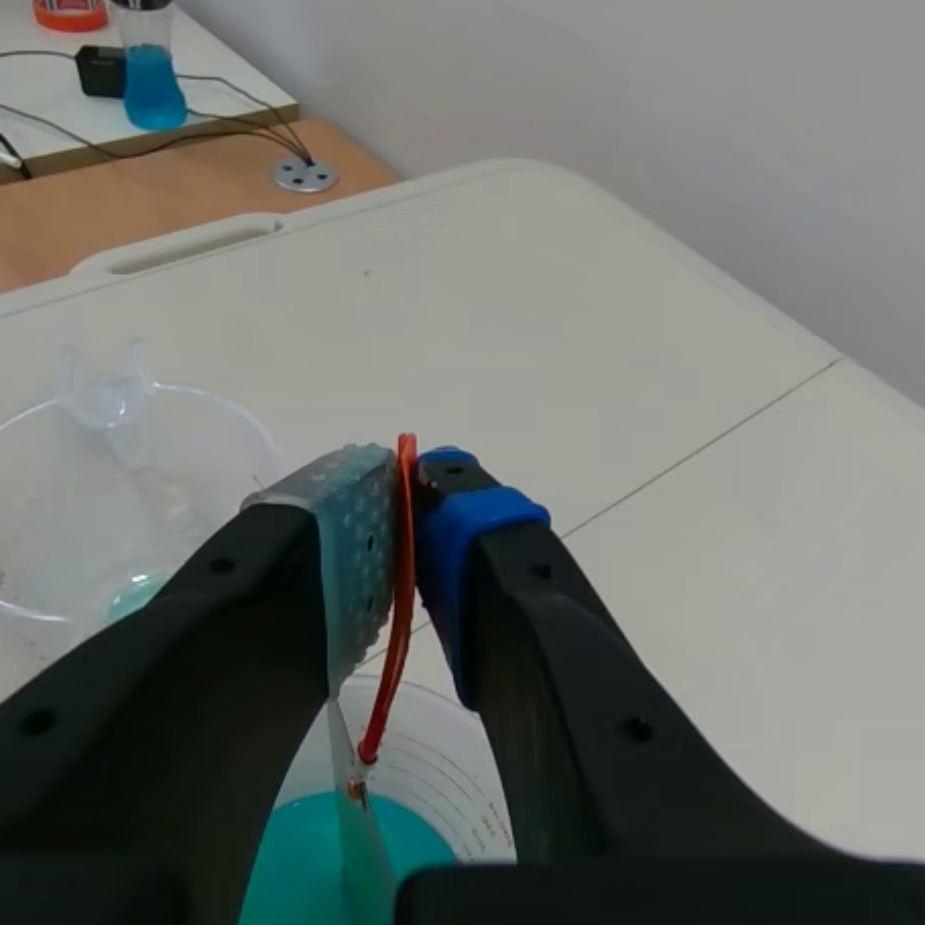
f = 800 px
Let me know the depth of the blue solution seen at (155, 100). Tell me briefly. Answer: Estimated at 90.9 cm.
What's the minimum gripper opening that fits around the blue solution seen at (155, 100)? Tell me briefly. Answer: Somewhere near 5.8 cm.
